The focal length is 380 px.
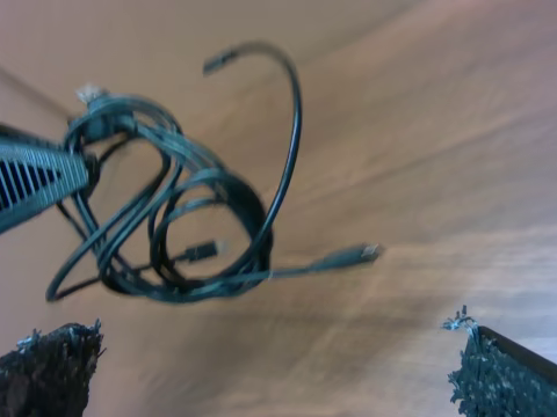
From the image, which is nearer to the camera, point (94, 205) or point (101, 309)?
point (101, 309)

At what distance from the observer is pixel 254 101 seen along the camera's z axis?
2.392 ft

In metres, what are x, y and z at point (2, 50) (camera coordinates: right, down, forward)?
(-0.588, -0.338, 0.802)

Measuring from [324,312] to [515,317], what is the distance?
0.182 meters

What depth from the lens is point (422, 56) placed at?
49.0cm

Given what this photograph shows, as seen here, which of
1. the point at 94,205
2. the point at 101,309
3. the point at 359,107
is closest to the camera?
the point at 359,107

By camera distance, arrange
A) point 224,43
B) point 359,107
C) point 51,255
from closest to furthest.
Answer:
point 359,107, point 224,43, point 51,255

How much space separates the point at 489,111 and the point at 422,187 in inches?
4.08

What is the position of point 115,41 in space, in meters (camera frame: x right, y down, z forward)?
(-0.312, -0.321, 0.718)

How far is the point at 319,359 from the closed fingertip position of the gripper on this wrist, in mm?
321

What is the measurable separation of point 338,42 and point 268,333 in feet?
1.554

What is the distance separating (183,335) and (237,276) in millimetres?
369

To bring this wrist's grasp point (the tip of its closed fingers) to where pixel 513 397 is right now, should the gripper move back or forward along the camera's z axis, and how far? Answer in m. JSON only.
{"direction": "back", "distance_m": 0.019}

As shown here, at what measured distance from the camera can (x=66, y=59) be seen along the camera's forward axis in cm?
78.7

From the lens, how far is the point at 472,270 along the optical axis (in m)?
0.329

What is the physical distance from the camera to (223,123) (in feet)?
2.525

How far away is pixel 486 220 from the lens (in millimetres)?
341

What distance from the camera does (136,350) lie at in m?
0.606

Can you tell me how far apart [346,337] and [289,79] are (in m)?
0.474

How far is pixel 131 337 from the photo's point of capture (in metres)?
0.633

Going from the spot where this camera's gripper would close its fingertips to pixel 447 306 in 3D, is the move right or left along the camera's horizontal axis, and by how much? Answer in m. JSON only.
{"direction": "right", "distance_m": 0.148}

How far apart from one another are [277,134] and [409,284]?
0.351m

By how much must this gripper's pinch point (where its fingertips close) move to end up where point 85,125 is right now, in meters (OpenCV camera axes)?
(-0.113, -0.082, 0.123)

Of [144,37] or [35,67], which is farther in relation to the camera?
[35,67]

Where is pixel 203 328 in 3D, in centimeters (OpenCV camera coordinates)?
(-10.4, 16.7, 52.6)

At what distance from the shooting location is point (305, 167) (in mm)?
540

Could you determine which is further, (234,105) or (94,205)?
(94,205)
